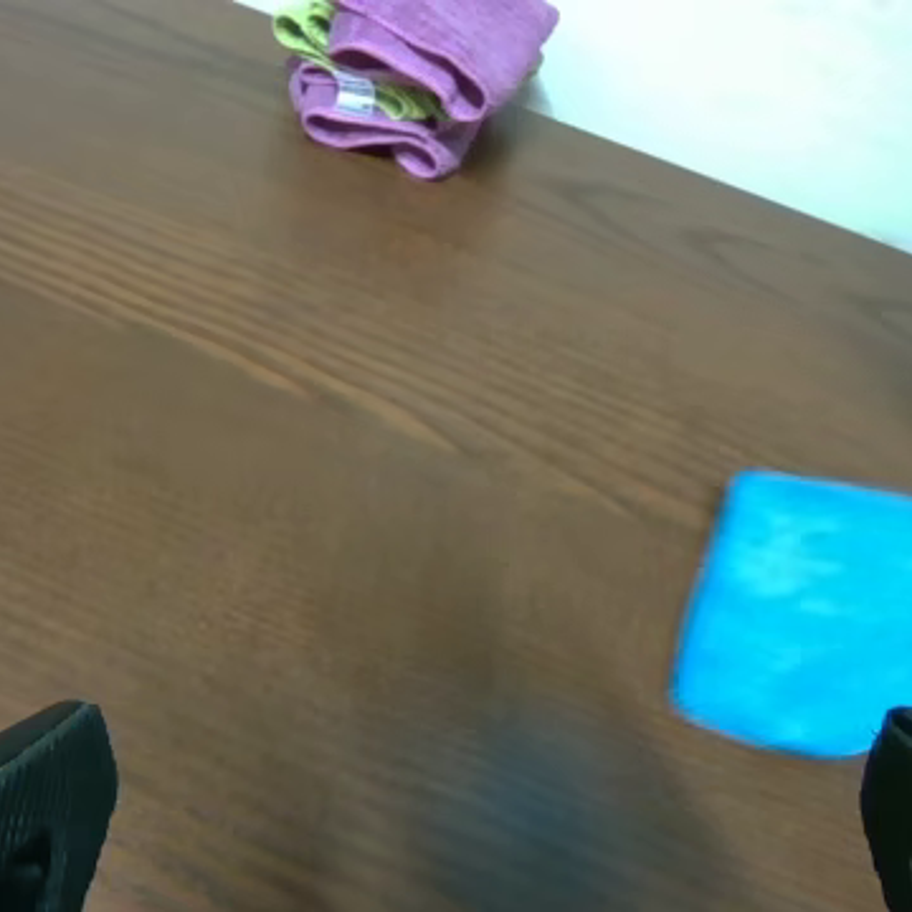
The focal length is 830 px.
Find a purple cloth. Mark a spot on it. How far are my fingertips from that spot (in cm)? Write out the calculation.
Where the fingertips would meet: at (475, 748), depth ≈ 9.5 cm
Purple cloth: at (429, 148), depth ≈ 45.8 cm
Ahead = object depth - fingertip depth = 45.8 - 9.5 = 36.3 cm
Right of the fingertips ≈ -2.9 cm
Down from the fingertips ≈ -20.6 cm
Total distance = sqrt(ahead^2 + right^2 + down^2) = sqrt(36.3^2 + (-2.9)^2 + (-20.6)^2) = 41.8 cm
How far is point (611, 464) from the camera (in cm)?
34.5
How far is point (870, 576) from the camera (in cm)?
33.1
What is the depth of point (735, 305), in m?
0.465
